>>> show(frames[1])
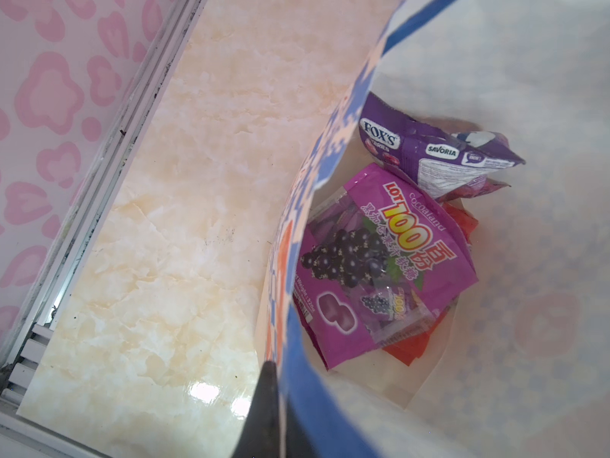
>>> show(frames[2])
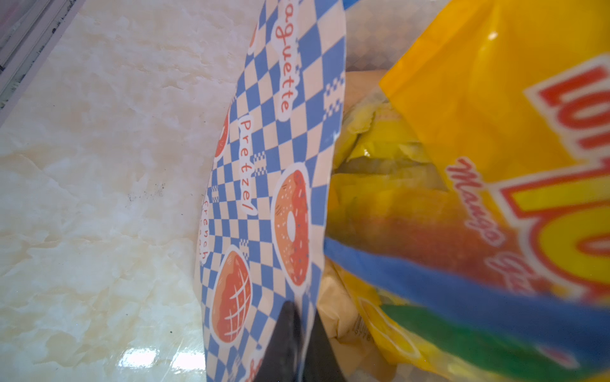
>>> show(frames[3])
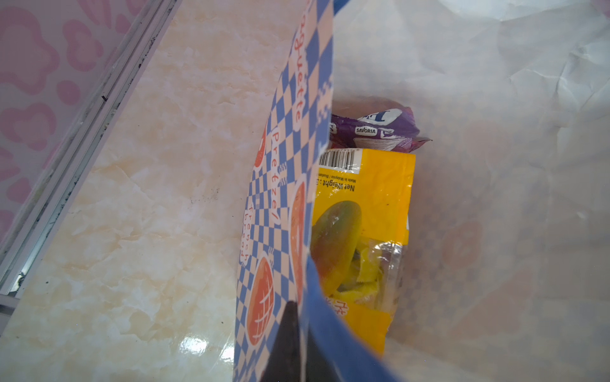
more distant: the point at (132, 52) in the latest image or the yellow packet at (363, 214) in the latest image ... The point at (132, 52) in the latest image.
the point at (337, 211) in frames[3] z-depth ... 18 centimetres.
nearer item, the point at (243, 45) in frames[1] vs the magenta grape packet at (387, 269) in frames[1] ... The magenta grape packet at (387, 269) in frames[1].
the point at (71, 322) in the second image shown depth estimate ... 23 centimetres.
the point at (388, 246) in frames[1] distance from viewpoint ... 24 centimetres.
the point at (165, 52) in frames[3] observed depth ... 36 centimetres.
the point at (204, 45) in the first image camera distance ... 39 centimetres.
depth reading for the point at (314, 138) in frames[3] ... 8 centimetres.
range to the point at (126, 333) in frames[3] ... 27 centimetres.
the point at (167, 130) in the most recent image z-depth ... 33 centimetres.
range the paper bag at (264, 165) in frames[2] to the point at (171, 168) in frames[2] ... 23 centimetres.
